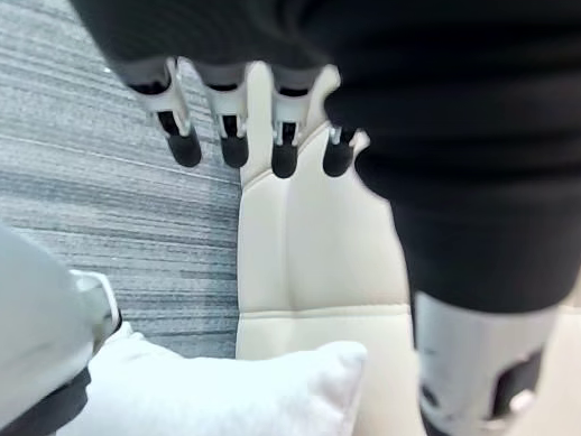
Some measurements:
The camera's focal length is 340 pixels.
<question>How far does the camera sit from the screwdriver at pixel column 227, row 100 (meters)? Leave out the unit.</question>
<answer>screwdriver not visible</answer>
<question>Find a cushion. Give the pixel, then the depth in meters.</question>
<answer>column 217, row 435, 0.207 m</answer>
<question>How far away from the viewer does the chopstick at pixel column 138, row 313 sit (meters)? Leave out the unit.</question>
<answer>not in this picture</answer>
